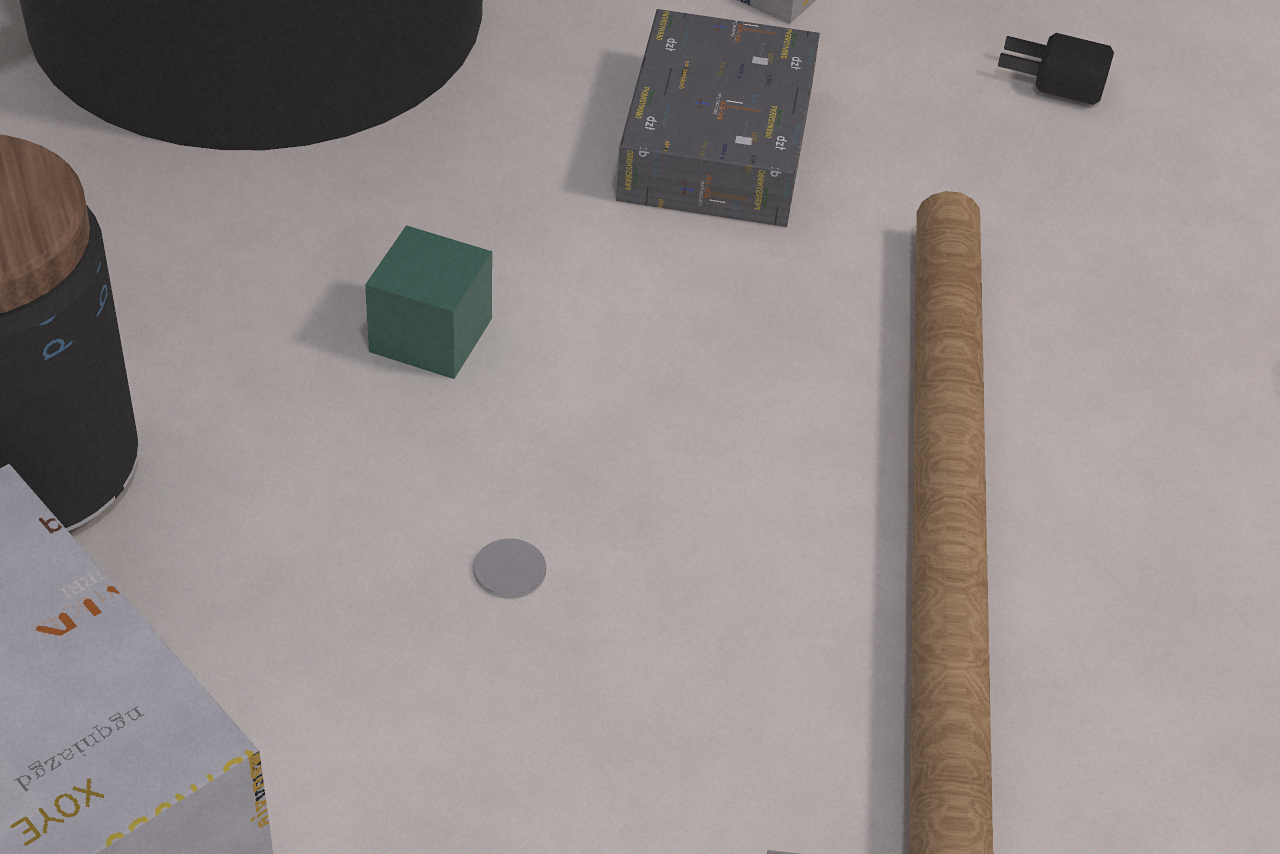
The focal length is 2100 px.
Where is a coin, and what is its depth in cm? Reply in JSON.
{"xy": [509, 568], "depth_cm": 70.4}
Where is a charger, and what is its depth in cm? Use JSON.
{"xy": [1062, 65], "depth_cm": 88.2}
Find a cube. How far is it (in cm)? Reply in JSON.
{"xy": [429, 301], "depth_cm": 74.2}
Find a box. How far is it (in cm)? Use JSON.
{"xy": [718, 118], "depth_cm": 82.8}
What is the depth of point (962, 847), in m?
0.61
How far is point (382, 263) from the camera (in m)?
0.75
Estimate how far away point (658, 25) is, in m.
0.87
